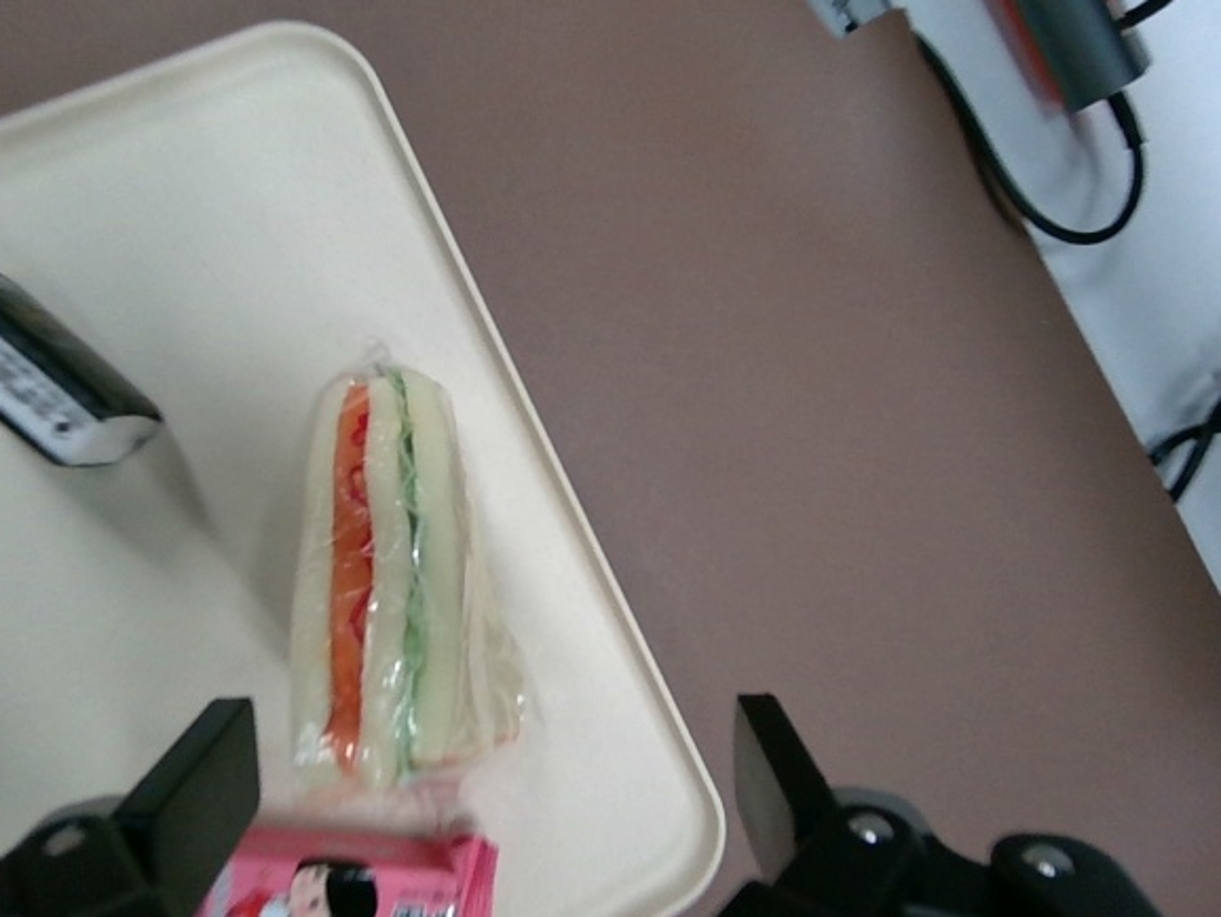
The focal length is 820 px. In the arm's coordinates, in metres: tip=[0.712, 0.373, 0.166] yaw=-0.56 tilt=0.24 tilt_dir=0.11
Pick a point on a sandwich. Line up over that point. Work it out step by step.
Sandwich: pixel (393, 575)
Going straight down, the gripper lands at: (464, 605)
Offset right in the image ≈ -0.022 m
Offset up in the image ≈ 0.010 m
Image right, in the arm's axes = (cos(yaw), sin(yaw)) = (cos(-0.56), sin(-0.56)) = (0.847, -0.531)
Image up, in the arm's axes = (-sin(yaw), cos(yaw)) = (0.531, 0.847)
Move = offset right × image right + offset up × image up = -0.022 × (0.847, -0.531) + 0.010 × (0.531, 0.847) = (-0.013, 0.020) m
Goal = tip + move = (0.712, 0.373) + (-0.013, 0.020) = (0.699, 0.393) m
Distance to move = √((-0.013)² + 0.020²) = 0.024 m
Lined up before moving (within 0.02 m)? 0.024 ≥ 0.02, so no
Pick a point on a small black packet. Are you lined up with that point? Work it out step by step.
Small black packet: pixel (9, 360)
Going straight down, the gripper lands at: (464, 605)
Offset right in the image ≈ -0.134 m
Offset up in the image ≈ 0.076 m
Image right, in the arm's axes = (cos(yaw), sin(yaw)) = (cos(-0.56), sin(-0.56)) = (0.847, -0.531)
Image up, in the arm's axes = (-sin(yaw), cos(yaw)) = (0.531, 0.847)
Move = offset right × image right + offset up × image up = -0.134 × (0.847, -0.531) + 0.076 × (0.531, 0.847) = (-0.073, 0.136) m
Goal = tip + move = (0.712, 0.373) + (-0.073, 0.136) = (0.639, 0.509) m
Distance to move = √((-0.073)² + 0.136²) = 0.154 m
Lined up (within 0.02 m)? 0.154 ≥ 0.02, so no
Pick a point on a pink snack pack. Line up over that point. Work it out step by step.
Pink snack pack: pixel (360, 888)
Going straight down, the gripper lands at: (464, 605)
Offset right in the image ≈ -0.035 m
Offset up in the image ≈ -0.103 m
Image right, in the arm's axes = (cos(yaw), sin(yaw)) = (cos(-0.56), sin(-0.56)) = (0.847, -0.531)
Image up, in the arm's axes = (-sin(yaw), cos(yaw)) = (0.531, 0.847)
Move = offset right × image right + offset up × image up = -0.035 × (0.847, -0.531) + (-0.103) × (0.531, 0.847) = (-0.084, -0.069) m
Goal = tip + move = (0.712, 0.373) + (-0.084, -0.069) = (0.628, 0.304) m
Distance to move = √((-0.084)² + (-0.069)²) = 0.109 m
Lined up before moving (within 0.02 m)? 0.109 ≥ 0.02, so no
